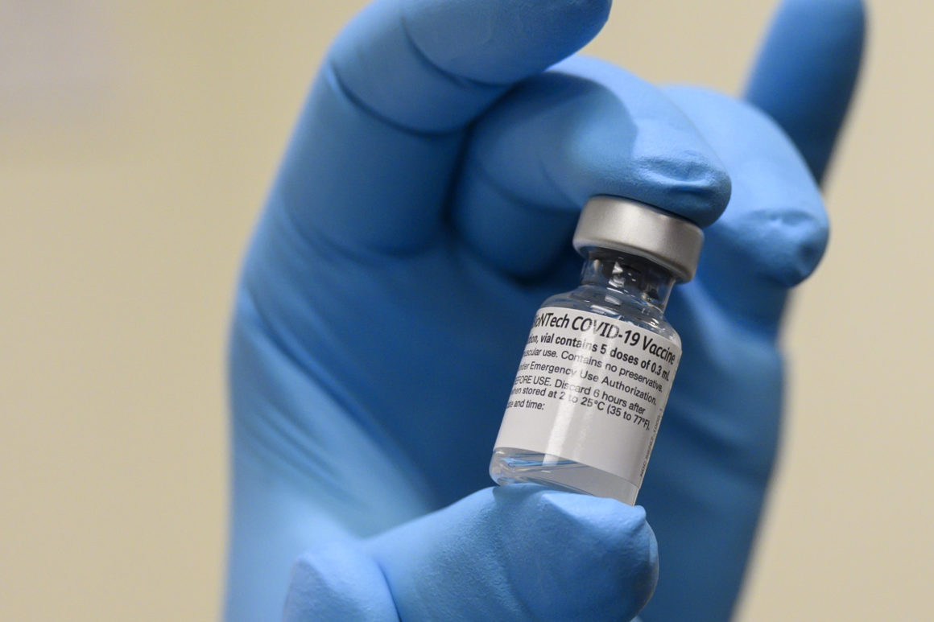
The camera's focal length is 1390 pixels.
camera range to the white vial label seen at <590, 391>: 14.5 cm
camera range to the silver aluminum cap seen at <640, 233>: 14.9 cm
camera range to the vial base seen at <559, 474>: 14.9 cm
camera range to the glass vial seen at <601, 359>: 14.5 cm
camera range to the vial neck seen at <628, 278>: 15.5 cm
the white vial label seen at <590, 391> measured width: 1.7 cm
